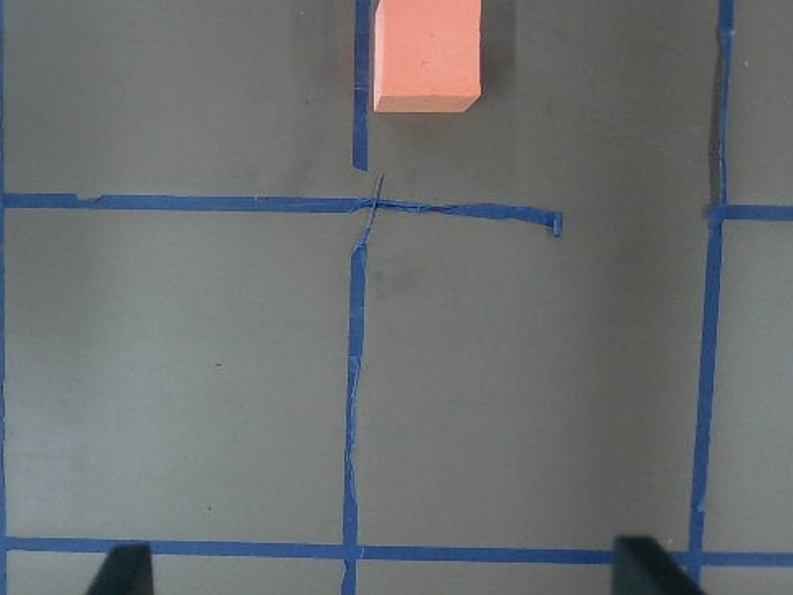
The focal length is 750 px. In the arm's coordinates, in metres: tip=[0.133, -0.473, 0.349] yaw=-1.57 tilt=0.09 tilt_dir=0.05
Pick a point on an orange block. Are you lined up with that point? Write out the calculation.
Orange block: pixel (428, 28)
Going straight down, the gripper lands at: (347, 368)
Offset right in the image ≈ 0.049 m
Offset up in the image ≈ 0.201 m
Image right, in the arm's axes = (cos(yaw), sin(yaw)) = (cos(-1.57), sin(-1.57)) = (0.001, -1.000)
Image up, in the arm's axes = (-sin(yaw), cos(yaw)) = (1.000, 0.001)
Move = offset right * image right + offset up * image up = 0.049 * (0.001, -1.000) + 0.201 * (1.000, 0.001) = (0.201, -0.049) m
Target = tip + move = (0.133, -0.473) + (0.201, -0.049) = (0.334, -0.522) m
Length of the move = sqrt(0.201^2 + (-0.049)^2) = 0.207 m
Lined up (within 0.02 m)? 0.207 >= 0.02, so no
